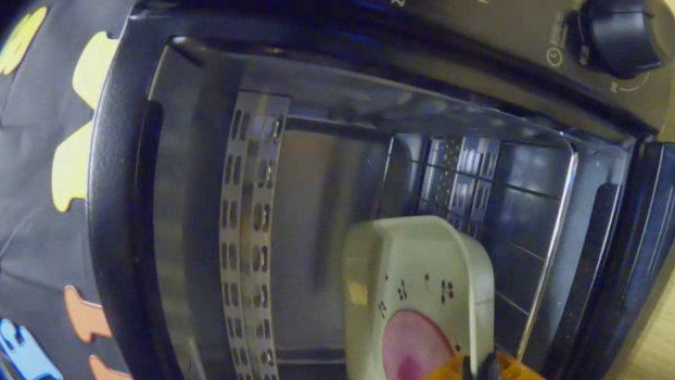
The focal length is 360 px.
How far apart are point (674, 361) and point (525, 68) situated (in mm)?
149

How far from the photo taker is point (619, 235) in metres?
0.102

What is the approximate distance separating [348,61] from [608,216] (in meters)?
0.116

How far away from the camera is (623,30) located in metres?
0.064

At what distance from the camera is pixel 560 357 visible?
11.7 cm

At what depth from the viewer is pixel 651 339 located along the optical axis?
0.301 feet

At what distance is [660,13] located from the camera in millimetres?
56

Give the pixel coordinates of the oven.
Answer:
[384,150]

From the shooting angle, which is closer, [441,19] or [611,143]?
[441,19]

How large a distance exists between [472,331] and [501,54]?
11.0 cm

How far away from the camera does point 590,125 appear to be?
0.092 metres

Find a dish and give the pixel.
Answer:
(417, 302)

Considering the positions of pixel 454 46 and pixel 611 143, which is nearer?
pixel 454 46

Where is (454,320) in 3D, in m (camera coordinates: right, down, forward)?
(0.050, 0.068, 0.142)

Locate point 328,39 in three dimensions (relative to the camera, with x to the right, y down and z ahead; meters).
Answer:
(-0.005, -0.038, 0.074)

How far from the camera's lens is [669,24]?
57mm

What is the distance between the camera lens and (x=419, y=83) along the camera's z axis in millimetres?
86

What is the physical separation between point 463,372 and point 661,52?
0.467 feet

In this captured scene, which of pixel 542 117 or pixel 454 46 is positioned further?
pixel 542 117
